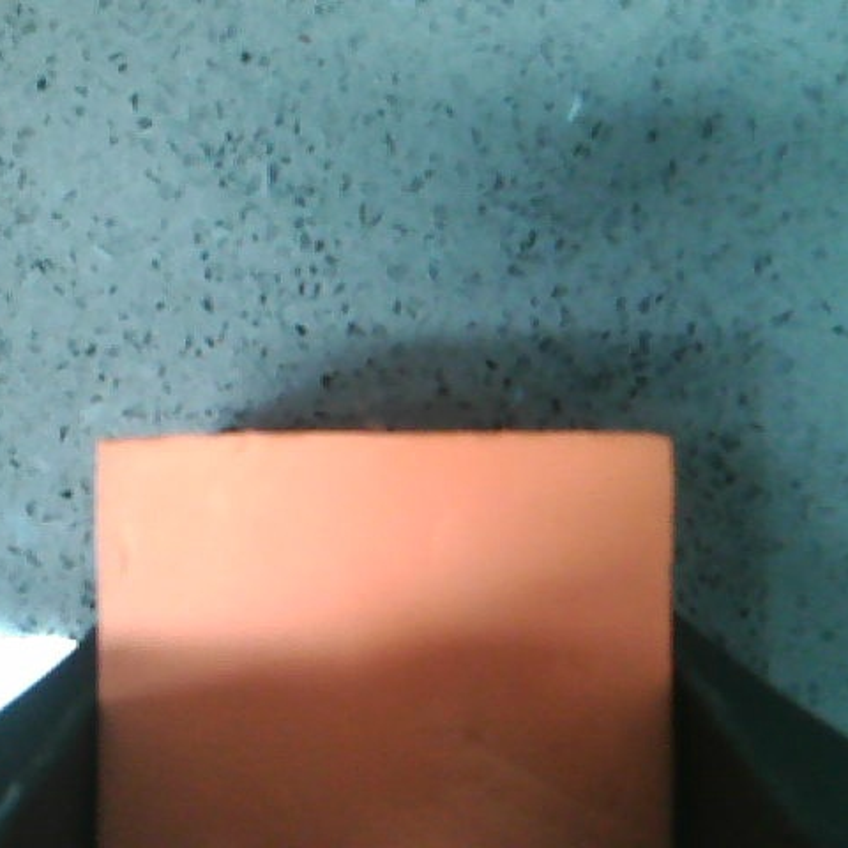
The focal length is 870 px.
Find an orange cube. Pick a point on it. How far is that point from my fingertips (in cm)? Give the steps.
Where the fingertips would meet: at (403, 642), depth ≈ 11.7 cm
Orange cube: at (384, 619), depth ≈ 8.7 cm
Forward = object depth − fingertip depth = 8.7 − 11.7 = -3.0 cm
Right of the fingertips ≈ -0.3 cm
Down from the fingertips ≈ -1.0 cm
Distance = √(forward² + right² + down²) = √((-3.0)² + (-0.3)² + (-1.0)²) = 3.2 cm
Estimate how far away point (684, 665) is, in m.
0.09
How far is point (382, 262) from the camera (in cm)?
15.1
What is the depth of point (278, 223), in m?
0.15
